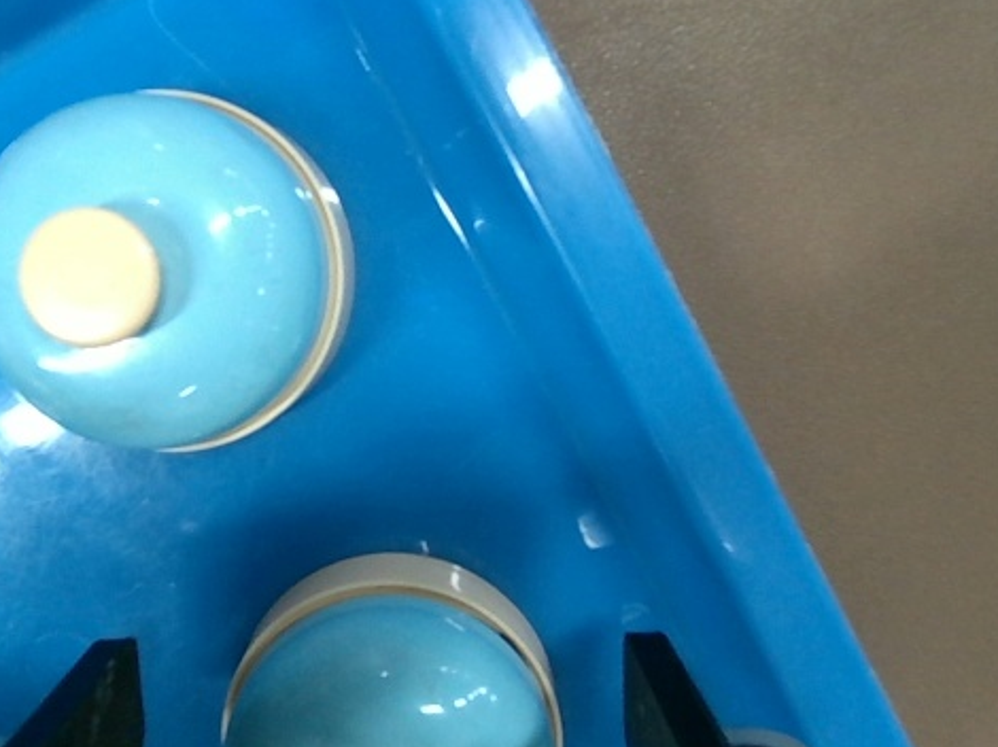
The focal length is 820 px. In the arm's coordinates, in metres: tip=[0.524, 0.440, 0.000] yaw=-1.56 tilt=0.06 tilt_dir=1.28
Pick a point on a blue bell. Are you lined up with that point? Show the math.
Blue bell: at (389, 731)
Where the gripper would land: (382, 650)
Error right in the image ~ 0.005 m
Error up in the image ~ 0.006 m, ignoring height (the point only appears below the landing spot because of the viewpoint)
Image right, in the arm's axes = (cos(yaw), sin(yaw)) = (cos(-1.56), sin(-1.56)) = (0.011, -1.000)
Image up, in the arm's axes = (-sin(yaw), cos(yaw)) = (1.000, 0.011)
Move = error right * image right + error up * image up = 0.005 * (0.011, -1.000) + 0.006 * (1.000, 0.011) = (0.006, -0.005) m
Target = tip + move = (0.524, 0.440) + (0.006, -0.005) = (0.530, 0.435) m
Distance to move = sqrt(0.006**2 + (-0.005)**2) = 0.008 m
Lined up (within 0.02 m)? 0.008 < 0.02, so yes
